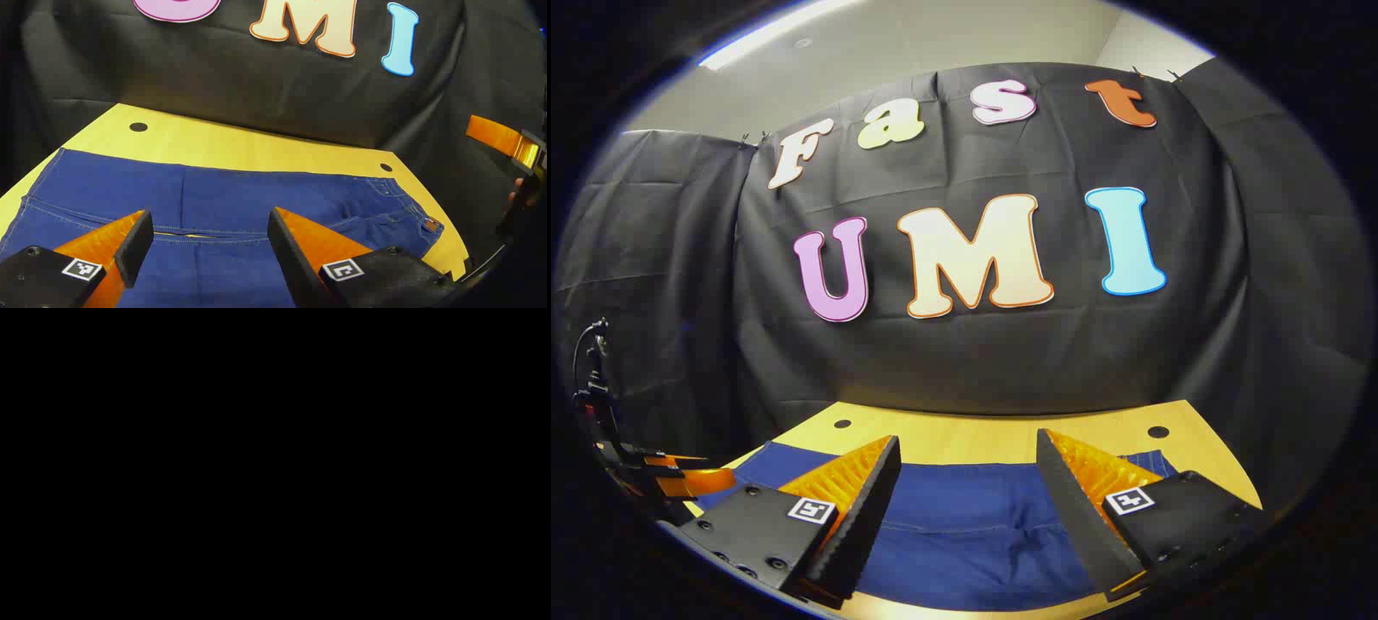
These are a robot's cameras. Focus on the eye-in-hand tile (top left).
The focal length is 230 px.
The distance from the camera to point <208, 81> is five hundred seventy-six millimetres.
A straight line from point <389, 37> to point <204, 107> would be six hundred forty-four millimetres long.
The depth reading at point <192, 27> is four hundred seventy-one millimetres.
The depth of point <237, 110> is six hundred fifty-one millimetres.
